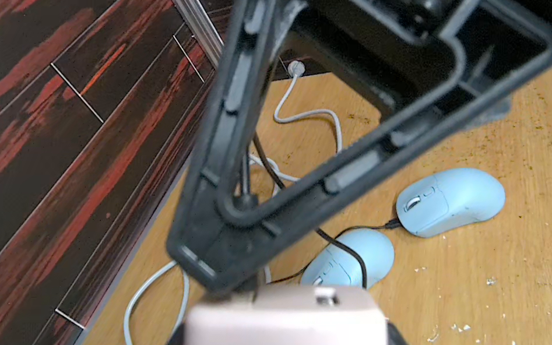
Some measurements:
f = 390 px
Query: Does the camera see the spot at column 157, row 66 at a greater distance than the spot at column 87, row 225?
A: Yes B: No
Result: A
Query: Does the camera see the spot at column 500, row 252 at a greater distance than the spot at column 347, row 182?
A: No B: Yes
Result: B
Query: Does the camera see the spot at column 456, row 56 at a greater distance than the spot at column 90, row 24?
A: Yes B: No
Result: B
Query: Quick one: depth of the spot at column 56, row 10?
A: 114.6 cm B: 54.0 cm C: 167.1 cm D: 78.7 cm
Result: B
